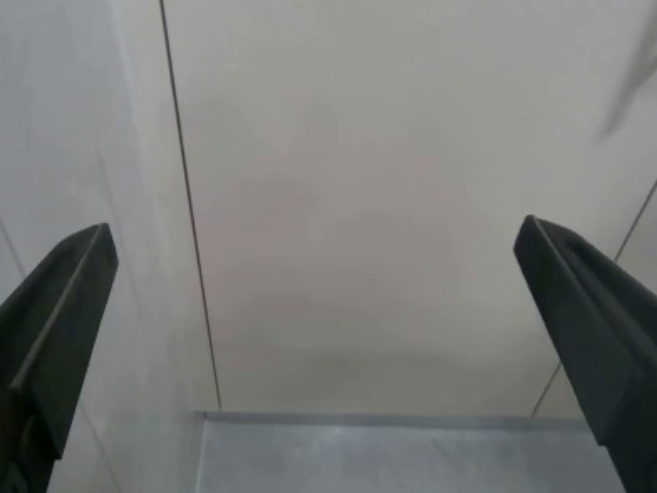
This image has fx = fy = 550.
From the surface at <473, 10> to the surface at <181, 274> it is 31.5 cm.
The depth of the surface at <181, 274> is 49.2 cm.
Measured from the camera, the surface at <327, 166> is 42.6 cm away.
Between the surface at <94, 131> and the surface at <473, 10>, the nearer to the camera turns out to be the surface at <94, 131>.
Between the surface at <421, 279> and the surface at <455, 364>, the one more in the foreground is the surface at <421, 279>.
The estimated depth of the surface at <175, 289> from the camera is 50.5 cm.
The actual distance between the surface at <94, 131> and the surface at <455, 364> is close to 47.9 cm.
